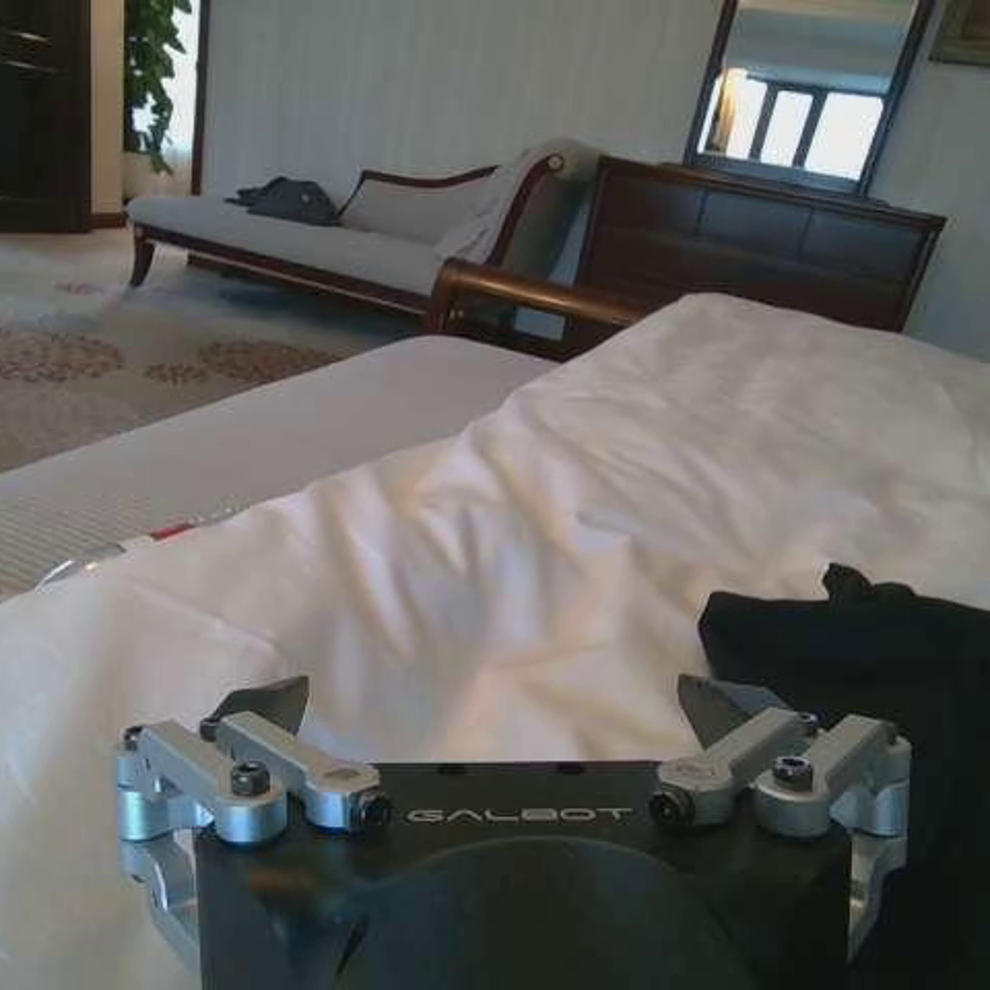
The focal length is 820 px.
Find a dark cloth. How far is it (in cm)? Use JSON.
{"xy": [293, 201], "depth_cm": 340.0}
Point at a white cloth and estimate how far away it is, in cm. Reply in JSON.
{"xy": [485, 592], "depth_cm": 38.3}
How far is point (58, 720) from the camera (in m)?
0.228
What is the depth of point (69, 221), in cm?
409.2
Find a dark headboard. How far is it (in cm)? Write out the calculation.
Position in the image: (675, 232)
Edge pixels: (590, 223), (919, 282)
Size in pixels = sqrt((919 - 590)**2 + (282 - 223)**2) = 334 px
True size ~ 107.8 cm
Depth = focal length * true size / size in pixels = 820 * 107.8 / 334 = 264.7 cm
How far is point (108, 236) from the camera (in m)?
4.189
